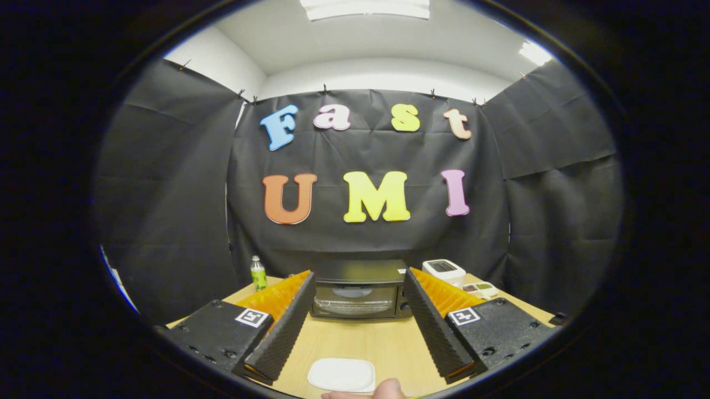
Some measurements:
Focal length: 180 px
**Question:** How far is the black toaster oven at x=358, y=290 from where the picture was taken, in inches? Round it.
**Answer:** ~18 in

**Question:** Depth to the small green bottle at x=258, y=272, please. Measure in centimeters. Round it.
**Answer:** ~56 cm

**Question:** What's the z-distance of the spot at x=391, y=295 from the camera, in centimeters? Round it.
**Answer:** ~45 cm

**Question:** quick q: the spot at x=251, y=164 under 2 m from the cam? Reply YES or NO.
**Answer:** YES

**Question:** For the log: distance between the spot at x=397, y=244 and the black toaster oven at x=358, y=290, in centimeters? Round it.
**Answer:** ~47 cm

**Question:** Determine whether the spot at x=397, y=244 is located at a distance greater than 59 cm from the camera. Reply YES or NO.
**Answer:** YES

